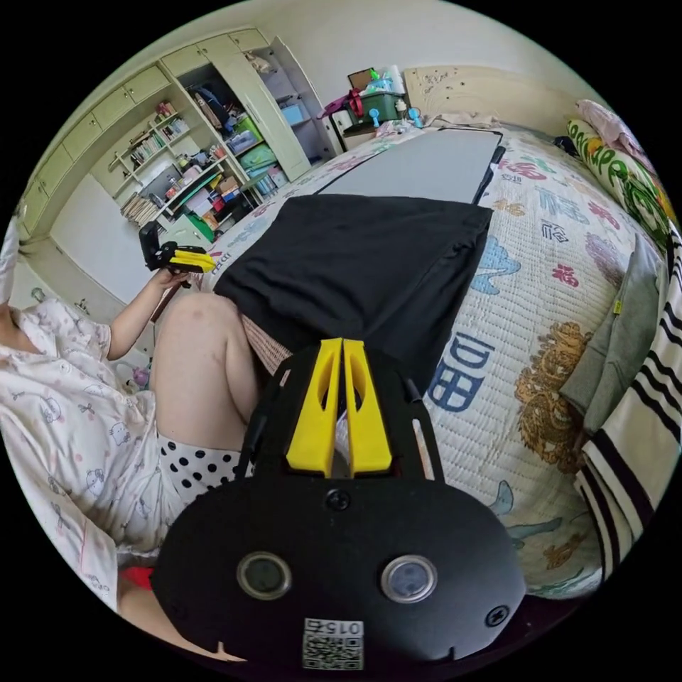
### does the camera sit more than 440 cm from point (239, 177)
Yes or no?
No.

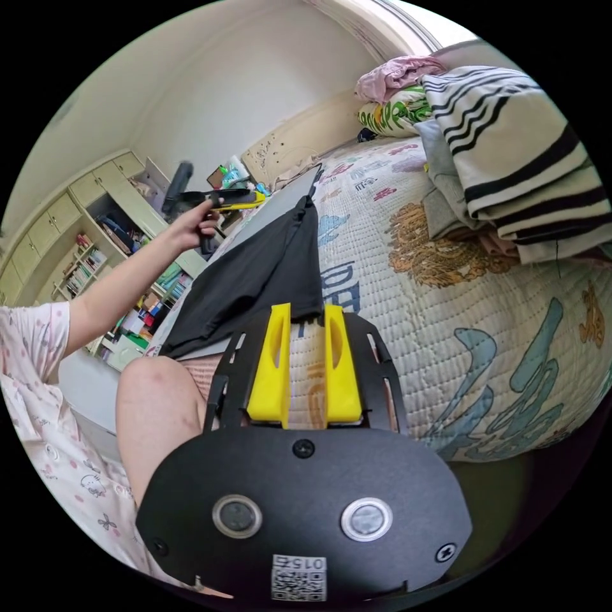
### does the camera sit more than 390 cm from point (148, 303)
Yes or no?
No.

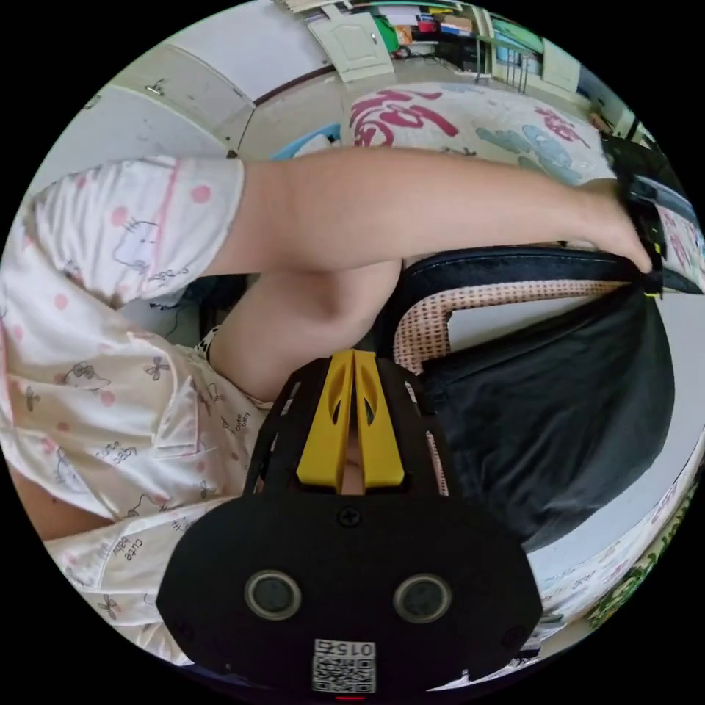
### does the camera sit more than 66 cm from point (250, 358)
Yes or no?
No.

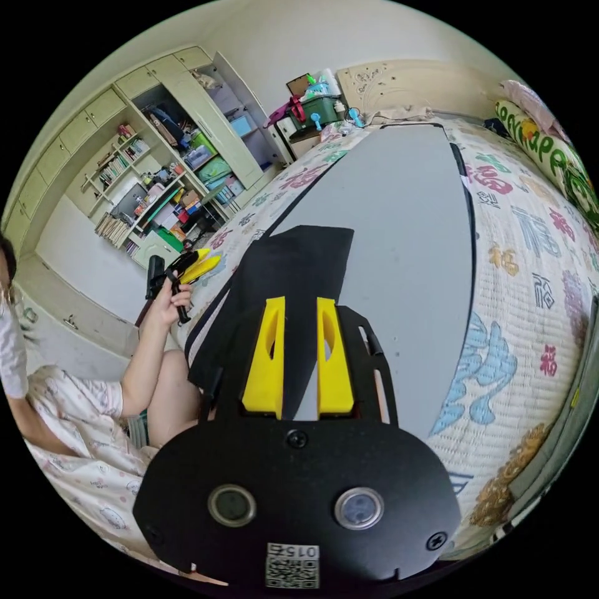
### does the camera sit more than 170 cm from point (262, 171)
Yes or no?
Yes.

